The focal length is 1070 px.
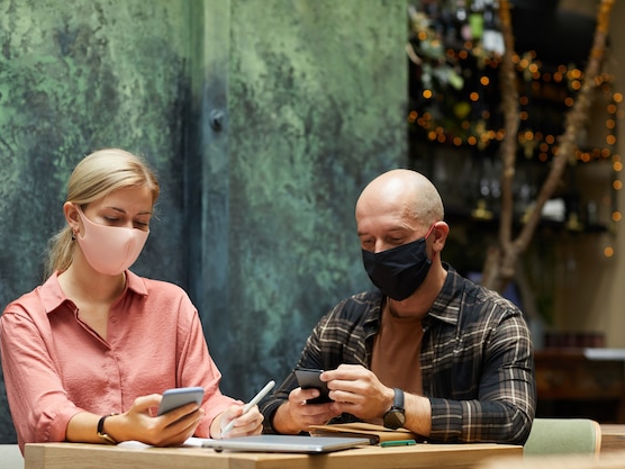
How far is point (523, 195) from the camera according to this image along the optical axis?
775 centimetres

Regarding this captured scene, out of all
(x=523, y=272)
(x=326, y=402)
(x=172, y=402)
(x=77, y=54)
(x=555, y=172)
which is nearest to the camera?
(x=172, y=402)

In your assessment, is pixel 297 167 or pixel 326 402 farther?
pixel 297 167

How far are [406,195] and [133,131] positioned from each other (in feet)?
4.08

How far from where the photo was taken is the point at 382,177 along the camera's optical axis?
2.87 meters

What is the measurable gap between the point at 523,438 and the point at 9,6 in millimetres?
2050

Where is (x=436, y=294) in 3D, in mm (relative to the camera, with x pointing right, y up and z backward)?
(333, -160, -2875)

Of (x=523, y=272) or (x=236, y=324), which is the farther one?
(x=523, y=272)

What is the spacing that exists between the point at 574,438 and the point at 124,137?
1.78 meters

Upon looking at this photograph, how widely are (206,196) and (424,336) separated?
121 centimetres

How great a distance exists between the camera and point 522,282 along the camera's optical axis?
26.4ft

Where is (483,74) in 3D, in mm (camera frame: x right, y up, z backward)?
(1190, 1108, -7450)

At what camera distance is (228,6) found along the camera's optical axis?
381 cm

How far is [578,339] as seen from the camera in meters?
7.78

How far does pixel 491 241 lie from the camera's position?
7.76 m

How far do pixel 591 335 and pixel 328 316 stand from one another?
5.12 metres

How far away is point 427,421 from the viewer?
2391mm

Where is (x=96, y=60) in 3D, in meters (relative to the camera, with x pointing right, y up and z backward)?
(-0.72, 0.58, -3.56)

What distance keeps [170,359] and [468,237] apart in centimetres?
510

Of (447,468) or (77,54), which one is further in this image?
(77,54)

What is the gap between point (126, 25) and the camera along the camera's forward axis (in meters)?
3.66

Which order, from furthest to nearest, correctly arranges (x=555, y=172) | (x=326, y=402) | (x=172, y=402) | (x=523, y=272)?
(x=523, y=272) > (x=555, y=172) > (x=326, y=402) > (x=172, y=402)

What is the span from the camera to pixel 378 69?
4.29 meters
